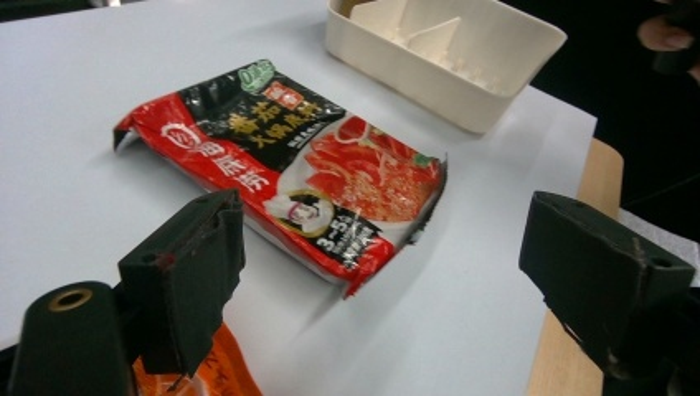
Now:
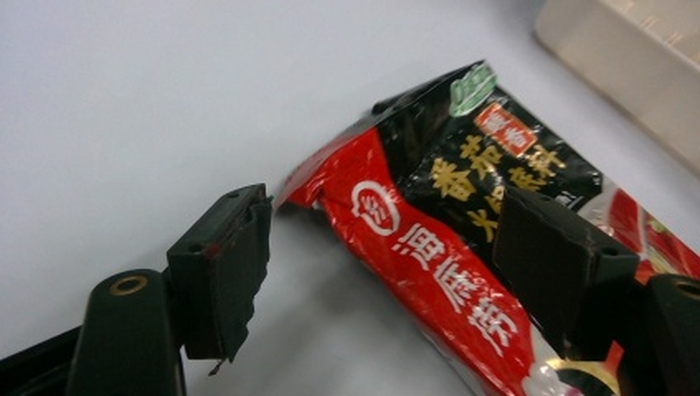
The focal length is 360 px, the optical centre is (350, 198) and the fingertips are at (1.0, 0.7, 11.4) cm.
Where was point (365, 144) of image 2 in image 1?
[171, 103]
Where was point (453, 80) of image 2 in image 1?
[240, 69]
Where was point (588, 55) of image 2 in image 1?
[358, 57]
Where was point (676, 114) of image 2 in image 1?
[410, 80]
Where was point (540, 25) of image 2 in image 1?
[327, 44]
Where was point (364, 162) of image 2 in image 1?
[171, 113]
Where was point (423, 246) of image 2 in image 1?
[209, 149]
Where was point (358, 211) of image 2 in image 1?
[165, 135]
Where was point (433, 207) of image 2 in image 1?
[225, 136]
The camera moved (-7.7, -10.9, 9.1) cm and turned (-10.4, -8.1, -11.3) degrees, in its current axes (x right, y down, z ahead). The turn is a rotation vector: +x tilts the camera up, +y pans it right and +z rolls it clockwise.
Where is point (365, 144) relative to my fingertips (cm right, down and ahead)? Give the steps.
In image 1: (171, 103)
Lens distortion: small
With the camera's turn undone = (171, 103) rotated by (10.4, 8.1, 11.3) degrees = (248, 7)
Shift in y = 7 - 144 = -137 px
Pixels from centre = 7 - 198 = -191 px
Depth = (focal length * move down - pixels from centre * move ahead) / shift = (360 * (-10.9) - (-191) * 9.1) / (-137) = (-3924 - (-1738.1)) / (-137) = -2185.9 / (-137) = 16.0 cm
Right of the camera = (x - centre x) * depth / focal length = (365 - 350) * 16.0 / 360 = 0.7 cm
Down from the camera = (y - centre y) * depth / focal length = (144 - 198) * 16.0 / 360 = -2.4 cm
Offset = (right, down, depth) - fingertips = (0.7, -2.4, 16.0) - (1.0, 0.7, 11.4) = (-0.3, -3.1, 4.6) cm
Between the fingers? no
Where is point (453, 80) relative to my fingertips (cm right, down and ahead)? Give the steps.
In image 1: (240, 69)
Lens distortion: small
With the camera's turn undone = (240, 69) rotated by (10.4, 8.1, 11.3) degrees = (321, -21)
Shift in x = 321 - 453 = -132 px
Pixels from centre = 321 - 350 = -29 px
Depth = (focal length * move right - pixels from centre * move ahead) / shift = (360 * (-7.7) - (-29) * 9.1) / (-132) = (-2772 - (-263.9)) / (-132) = -2508.1 / (-132) = 19.0 cm
Right of the camera = (x - centre x) * depth / focal length = (453 - 350) * 19.0 / 360 = 5.4 cm
Down from the camera = (y - centre y) * depth / focal length = (80 - 198) * 19.0 / 360 = -6.2 cm
Offset = (right, down, depth) - fingertips = (5.4, -6.2, 19.0) - (1.0, 0.7, 11.4) = (4.4, -6.9, 7.6) cm
Between the fingers? no
